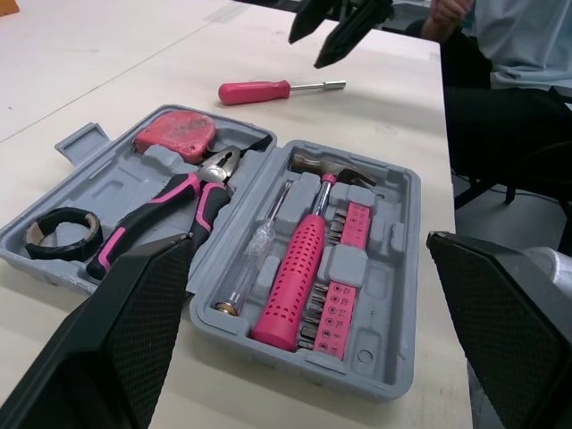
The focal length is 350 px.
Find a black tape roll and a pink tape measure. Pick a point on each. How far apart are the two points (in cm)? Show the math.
Black tape roll: at (54, 250), depth ≈ 20.5 cm
Pink tape measure: at (174, 136), depth ≈ 29.9 cm
Gap in the image plane ≈ 9.8 cm
Depth gap = 29.9 - 20.5 = 9.4 cm
Distance = sqrt(gap in the image plane^2 + depth gap^2) = sqrt(9.8^2 + 9.4^2) = 13.6 cm
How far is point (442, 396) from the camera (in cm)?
18.7
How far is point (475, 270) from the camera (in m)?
0.079
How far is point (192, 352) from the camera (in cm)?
19.0
